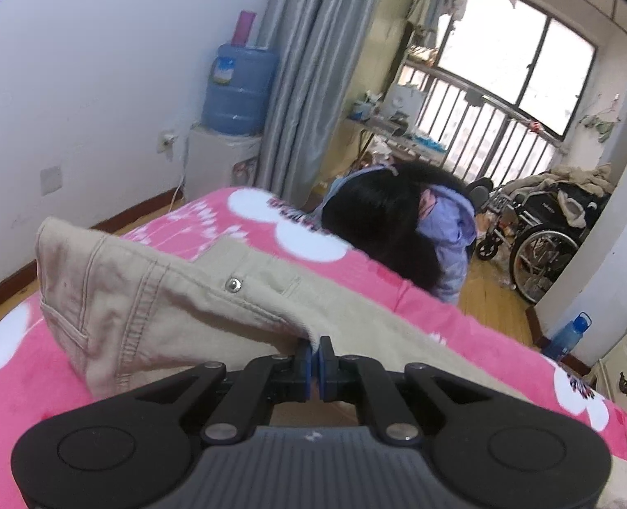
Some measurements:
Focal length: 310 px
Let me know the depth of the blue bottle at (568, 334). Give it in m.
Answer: 1.027 metres
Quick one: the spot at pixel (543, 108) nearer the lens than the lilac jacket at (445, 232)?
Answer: no
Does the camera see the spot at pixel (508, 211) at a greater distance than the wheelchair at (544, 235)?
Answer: yes
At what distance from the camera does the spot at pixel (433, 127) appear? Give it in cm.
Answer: 256.2 centimetres
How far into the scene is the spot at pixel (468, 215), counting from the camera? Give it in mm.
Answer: 696 millimetres
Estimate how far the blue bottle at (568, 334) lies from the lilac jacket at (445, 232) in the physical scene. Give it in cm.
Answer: 103.4 centimetres
